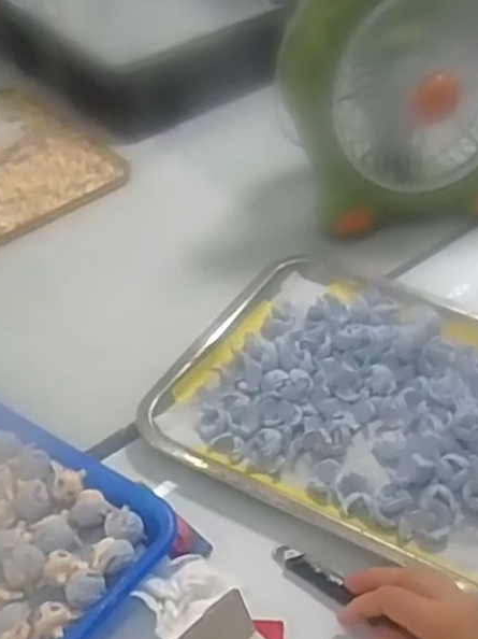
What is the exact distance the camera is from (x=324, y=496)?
0.54 metres

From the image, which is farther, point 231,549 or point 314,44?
point 314,44

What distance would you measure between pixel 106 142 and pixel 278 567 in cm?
57.7

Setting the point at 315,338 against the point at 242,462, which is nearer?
the point at 242,462

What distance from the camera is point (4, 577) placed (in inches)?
19.07

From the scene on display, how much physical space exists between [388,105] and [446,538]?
44.0 cm

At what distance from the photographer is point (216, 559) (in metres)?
0.51

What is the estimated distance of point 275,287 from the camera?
2.312 ft

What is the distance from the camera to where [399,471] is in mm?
547

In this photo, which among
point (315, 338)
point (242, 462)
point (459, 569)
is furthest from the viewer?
point (315, 338)

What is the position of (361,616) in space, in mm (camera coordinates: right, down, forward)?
(76, 186, 451)

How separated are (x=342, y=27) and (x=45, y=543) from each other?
47.0 cm

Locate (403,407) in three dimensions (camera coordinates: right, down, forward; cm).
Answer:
(12.9, 6.9, 58.4)

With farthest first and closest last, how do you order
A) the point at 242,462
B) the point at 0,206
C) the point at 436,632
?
the point at 0,206 > the point at 242,462 > the point at 436,632

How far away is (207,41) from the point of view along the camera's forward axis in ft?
3.11

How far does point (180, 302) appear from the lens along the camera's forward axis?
707 mm

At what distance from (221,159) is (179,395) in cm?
39.6

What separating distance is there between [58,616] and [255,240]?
455 millimetres

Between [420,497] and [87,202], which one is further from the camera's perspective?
[87,202]

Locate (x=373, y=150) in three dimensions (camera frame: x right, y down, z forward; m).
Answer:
(0.140, -0.173, 0.802)

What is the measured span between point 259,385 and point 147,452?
0.338 feet

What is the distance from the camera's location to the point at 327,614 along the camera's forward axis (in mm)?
470

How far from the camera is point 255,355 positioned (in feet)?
2.05
